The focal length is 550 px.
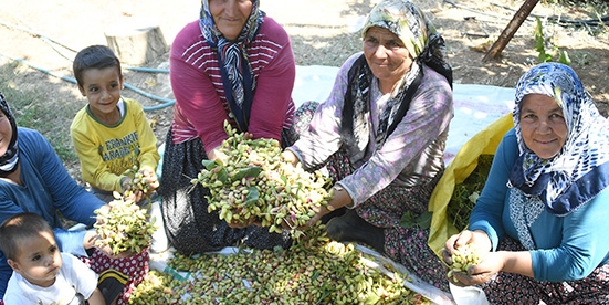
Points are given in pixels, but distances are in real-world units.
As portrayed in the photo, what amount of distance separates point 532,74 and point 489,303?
1.15 meters

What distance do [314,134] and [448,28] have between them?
11.2ft

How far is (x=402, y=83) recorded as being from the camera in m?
2.75

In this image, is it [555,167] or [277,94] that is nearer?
[555,167]

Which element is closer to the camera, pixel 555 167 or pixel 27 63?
pixel 555 167

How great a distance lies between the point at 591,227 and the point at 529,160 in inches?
13.5

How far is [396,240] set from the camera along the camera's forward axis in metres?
3.06

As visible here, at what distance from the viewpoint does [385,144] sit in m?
2.72

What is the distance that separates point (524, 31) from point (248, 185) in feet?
13.4

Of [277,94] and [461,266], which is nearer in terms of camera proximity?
[461,266]

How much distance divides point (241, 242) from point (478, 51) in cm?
323

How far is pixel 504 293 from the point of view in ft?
8.50

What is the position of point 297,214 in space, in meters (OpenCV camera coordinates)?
(-0.03, 0.29, 2.57)

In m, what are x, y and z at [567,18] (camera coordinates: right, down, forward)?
(2.72, -1.39, 5.79)

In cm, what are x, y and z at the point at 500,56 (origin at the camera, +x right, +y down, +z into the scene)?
(177, -87, 506)

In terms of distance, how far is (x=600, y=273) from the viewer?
2326 mm

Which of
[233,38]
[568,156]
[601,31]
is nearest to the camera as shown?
[568,156]

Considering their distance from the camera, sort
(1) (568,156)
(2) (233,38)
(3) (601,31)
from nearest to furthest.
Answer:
(1) (568,156)
(2) (233,38)
(3) (601,31)

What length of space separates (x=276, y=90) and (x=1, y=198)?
57.7 inches

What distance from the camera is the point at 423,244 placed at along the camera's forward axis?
9.63 feet

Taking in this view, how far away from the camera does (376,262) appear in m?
3.12

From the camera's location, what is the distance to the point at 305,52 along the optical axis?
18.1 ft

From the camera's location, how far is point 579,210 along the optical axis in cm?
219
